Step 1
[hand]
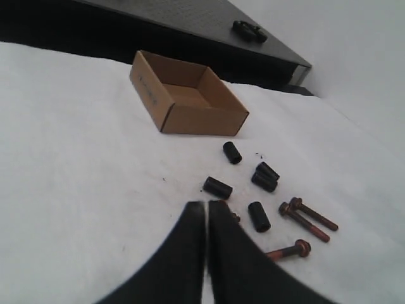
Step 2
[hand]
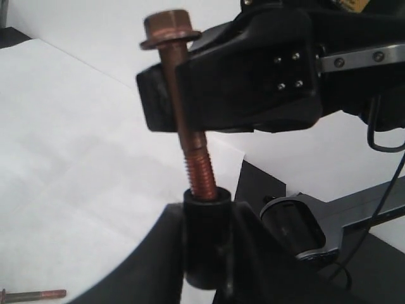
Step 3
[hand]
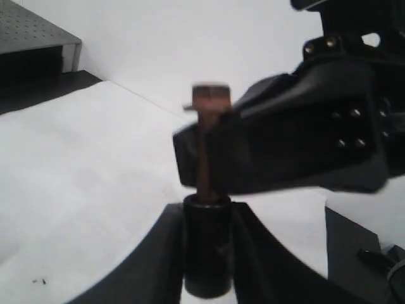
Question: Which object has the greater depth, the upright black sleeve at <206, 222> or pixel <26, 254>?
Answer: pixel <26, 254>

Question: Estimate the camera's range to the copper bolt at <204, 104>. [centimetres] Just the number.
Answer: 11.0

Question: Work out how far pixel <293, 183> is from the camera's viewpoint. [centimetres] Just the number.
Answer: 10.8

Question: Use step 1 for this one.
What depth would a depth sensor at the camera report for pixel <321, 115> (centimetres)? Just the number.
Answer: 62.8

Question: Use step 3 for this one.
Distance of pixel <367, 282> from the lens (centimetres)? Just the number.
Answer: 54.1

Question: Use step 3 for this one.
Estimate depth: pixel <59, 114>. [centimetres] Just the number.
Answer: 60.4

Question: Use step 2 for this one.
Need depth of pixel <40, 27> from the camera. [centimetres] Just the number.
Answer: 74.8

